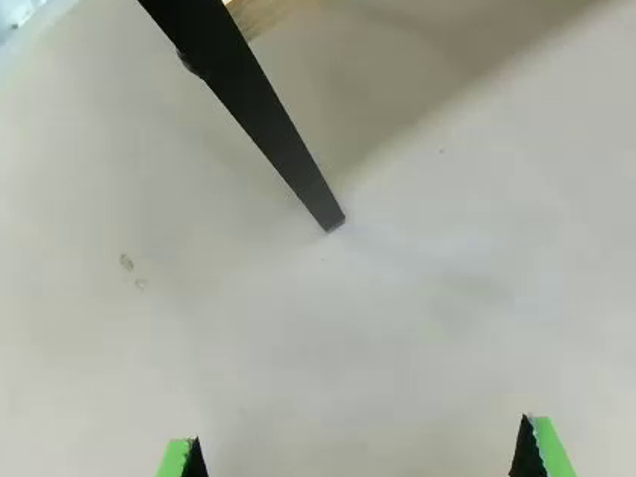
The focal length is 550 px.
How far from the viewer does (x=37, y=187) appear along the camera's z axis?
0.28 meters

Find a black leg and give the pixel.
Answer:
(243, 91)

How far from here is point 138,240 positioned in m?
0.27

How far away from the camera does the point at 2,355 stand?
0.881ft

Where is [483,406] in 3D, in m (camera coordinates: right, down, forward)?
(0.074, 0.074, 0.226)

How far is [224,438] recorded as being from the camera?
0.24 metres

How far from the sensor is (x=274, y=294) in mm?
251

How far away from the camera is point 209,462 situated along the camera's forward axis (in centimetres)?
24.0

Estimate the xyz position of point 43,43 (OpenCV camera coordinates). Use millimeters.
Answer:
(-175, -129, 306)

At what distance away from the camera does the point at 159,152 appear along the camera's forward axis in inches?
10.82

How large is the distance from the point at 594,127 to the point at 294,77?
0.497ft

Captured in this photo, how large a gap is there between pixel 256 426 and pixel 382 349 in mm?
68

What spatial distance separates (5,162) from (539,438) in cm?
31.5

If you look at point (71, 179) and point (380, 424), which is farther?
point (71, 179)

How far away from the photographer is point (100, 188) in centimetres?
27.7

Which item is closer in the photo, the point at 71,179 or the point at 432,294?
the point at 432,294

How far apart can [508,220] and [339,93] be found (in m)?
0.10
